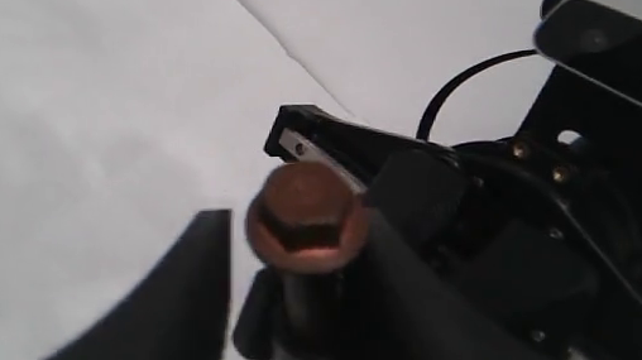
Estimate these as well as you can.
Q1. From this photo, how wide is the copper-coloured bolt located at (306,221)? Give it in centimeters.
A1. Maybe 1.7 cm.

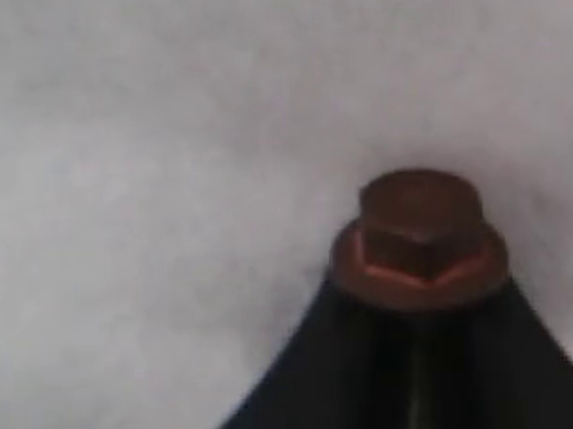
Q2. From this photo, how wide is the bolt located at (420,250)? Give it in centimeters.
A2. Maybe 2.0 cm.

